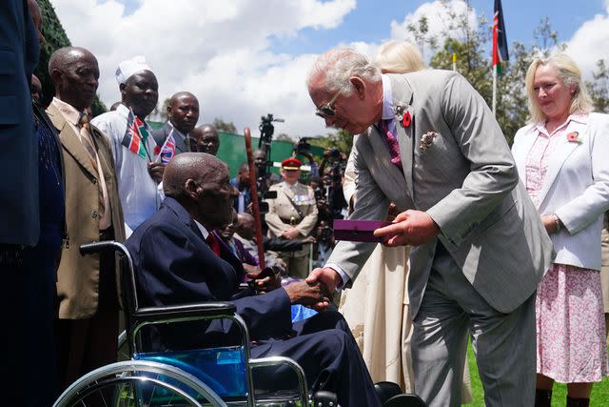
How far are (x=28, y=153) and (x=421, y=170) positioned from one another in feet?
4.94

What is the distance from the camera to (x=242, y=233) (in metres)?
7.28

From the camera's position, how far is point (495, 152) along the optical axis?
9.00 ft

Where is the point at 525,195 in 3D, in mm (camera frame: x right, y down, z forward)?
(926, -32, 3014)

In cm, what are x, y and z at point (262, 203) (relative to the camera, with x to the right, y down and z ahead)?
(-51, 0, 862)

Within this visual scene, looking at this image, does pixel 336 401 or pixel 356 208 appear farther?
pixel 356 208

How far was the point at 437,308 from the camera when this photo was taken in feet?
10.1

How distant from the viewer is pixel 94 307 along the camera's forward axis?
3.59m

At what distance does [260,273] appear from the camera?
3330 millimetres

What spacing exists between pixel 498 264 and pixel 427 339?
468 millimetres

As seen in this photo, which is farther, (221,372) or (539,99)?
(539,99)

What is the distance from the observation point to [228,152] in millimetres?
11023

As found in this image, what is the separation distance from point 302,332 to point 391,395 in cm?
59

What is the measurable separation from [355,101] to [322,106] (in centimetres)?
14

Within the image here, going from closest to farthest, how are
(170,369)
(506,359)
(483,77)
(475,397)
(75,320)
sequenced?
(170,369), (506,359), (75,320), (475,397), (483,77)

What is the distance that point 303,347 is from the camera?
268cm

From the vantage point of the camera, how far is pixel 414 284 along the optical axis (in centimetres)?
311

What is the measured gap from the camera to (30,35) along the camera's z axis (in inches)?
91.7

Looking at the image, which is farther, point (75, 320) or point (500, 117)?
point (500, 117)

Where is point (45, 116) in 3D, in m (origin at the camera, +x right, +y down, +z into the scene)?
(-1.01, -0.34, 2.81)

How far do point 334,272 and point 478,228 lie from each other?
67 cm

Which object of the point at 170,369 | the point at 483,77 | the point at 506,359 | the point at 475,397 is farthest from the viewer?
the point at 483,77

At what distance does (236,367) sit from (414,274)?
0.93 meters
